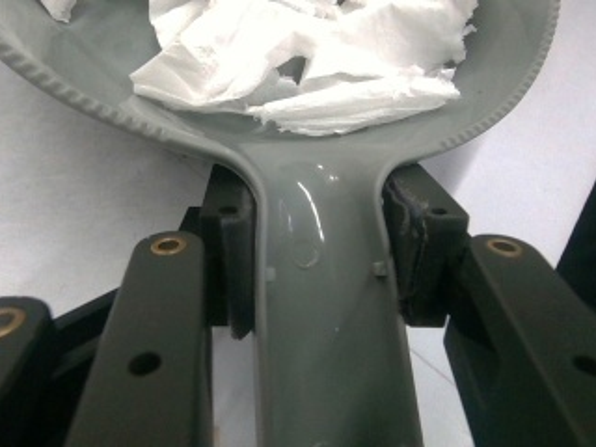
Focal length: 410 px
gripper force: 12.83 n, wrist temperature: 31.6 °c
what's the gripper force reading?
the gripper force is 12.83 n.

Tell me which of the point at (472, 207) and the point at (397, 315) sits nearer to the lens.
The point at (397, 315)

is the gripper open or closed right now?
closed around a handle

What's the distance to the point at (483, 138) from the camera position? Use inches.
~6.3 inches

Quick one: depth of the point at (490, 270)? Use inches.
~2.8 inches

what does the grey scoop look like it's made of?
it looks like smooth, shiny plastic.

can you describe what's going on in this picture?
a gripper with dark jaws has hold of the grey handle of a dustpan-like scoop with a ridged rim. there's crumpled white paper or tissue sitting in the scoop. the surface underneath is pale and looks like a tiled floor.

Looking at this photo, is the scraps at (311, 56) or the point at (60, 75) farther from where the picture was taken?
The scraps at (311, 56)

